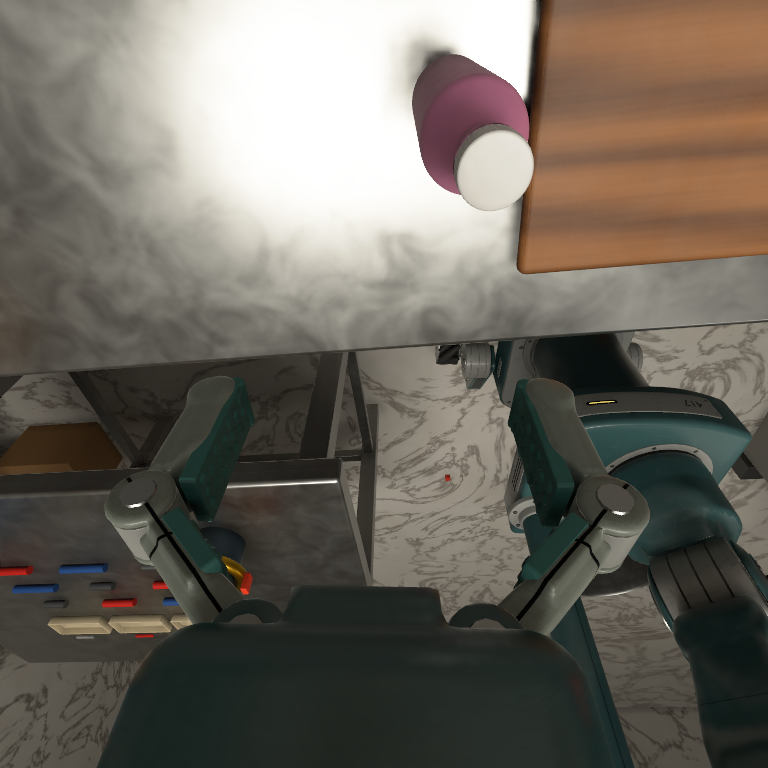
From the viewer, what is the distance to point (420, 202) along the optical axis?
1.252ft

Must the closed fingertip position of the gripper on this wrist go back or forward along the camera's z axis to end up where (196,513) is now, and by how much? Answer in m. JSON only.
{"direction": "back", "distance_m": 0.023}

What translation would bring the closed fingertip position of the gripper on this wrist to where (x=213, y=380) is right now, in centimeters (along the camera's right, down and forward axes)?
(-4.2, -0.5, -0.7)

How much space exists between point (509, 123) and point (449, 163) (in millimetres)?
31

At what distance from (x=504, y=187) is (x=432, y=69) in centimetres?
16.0

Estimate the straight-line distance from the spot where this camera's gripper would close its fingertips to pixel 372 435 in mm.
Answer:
1467

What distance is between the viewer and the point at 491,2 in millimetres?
298

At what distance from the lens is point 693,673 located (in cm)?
37.7

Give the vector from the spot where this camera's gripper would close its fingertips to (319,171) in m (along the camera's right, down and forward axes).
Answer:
(-0.052, -0.179, 0.247)

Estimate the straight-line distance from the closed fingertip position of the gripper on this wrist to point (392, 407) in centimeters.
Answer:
160.0

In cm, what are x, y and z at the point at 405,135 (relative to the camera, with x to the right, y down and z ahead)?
(1.7, -19.5, 34.9)

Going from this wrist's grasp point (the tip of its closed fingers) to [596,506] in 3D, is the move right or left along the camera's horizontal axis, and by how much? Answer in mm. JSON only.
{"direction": "right", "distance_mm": 41}

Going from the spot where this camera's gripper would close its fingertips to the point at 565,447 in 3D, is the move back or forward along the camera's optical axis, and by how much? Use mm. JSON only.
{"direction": "back", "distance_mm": 26}

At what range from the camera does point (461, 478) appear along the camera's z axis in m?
1.98

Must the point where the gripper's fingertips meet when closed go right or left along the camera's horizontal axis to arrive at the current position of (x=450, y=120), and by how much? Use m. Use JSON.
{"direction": "right", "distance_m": 0.032}

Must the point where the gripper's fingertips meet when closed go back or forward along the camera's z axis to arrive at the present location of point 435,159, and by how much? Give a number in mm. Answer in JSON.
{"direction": "forward", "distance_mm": 102}

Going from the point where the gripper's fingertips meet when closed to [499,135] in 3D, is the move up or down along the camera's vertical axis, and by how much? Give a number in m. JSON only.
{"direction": "up", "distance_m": 0.099}

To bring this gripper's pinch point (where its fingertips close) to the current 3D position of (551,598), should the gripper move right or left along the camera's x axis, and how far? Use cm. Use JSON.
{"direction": "right", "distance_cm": 2.9}

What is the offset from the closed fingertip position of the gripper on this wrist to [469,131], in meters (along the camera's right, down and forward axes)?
(0.039, -0.115, 0.076)

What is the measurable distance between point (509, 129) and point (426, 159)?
0.06 m
